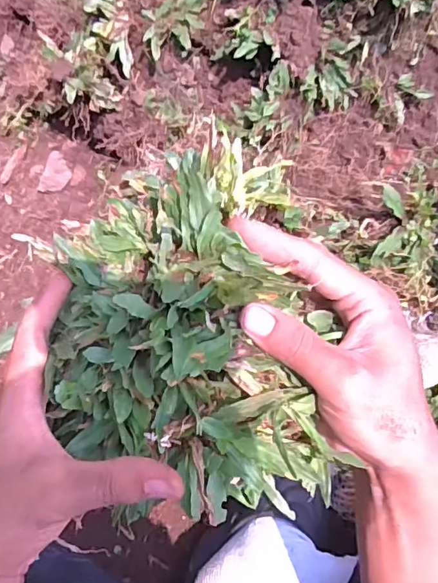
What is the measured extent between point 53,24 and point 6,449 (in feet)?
1.651

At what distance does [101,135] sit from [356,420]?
0.459m

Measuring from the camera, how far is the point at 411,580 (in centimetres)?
26.8

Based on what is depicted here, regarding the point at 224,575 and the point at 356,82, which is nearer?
the point at 224,575

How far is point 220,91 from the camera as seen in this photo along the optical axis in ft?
1.897

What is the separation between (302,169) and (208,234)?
1.026 feet

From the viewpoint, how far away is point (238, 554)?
0.434 meters

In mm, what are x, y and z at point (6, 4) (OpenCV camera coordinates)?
(-284, -381, 703)

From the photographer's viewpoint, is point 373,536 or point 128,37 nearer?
point 373,536

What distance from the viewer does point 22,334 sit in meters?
0.276

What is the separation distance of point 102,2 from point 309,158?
0.266m

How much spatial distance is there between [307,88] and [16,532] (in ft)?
1.554

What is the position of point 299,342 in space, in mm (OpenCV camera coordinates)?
(40, 26, 248)

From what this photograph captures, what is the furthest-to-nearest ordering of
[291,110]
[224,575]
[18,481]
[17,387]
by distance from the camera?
1. [291,110]
2. [224,575]
3. [17,387]
4. [18,481]

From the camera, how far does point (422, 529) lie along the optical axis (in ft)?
0.855

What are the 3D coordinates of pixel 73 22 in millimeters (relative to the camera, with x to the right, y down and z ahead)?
(-158, -289, 570)

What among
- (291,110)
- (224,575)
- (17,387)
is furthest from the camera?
(291,110)

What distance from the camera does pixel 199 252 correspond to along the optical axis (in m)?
0.273

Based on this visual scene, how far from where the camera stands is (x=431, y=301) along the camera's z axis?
50.5 cm

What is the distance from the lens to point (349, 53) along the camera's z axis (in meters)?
0.549

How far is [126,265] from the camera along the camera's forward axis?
31.4 centimetres

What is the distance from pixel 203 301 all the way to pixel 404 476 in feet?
0.460

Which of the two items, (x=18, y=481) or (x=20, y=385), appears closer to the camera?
(x=18, y=481)
